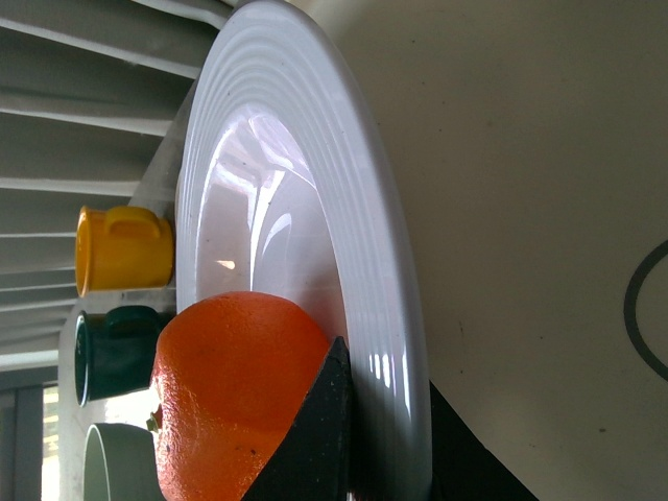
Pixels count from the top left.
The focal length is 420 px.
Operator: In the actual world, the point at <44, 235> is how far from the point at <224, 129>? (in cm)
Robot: Approx. 50.2 cm
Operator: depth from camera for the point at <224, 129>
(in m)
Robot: Approx. 0.165 m
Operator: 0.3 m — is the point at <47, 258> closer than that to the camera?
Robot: No
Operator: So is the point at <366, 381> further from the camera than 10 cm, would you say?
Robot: No
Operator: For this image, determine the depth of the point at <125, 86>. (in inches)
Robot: Approx. 13.4 in
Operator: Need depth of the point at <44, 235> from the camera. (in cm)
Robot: Approx. 53.8 cm
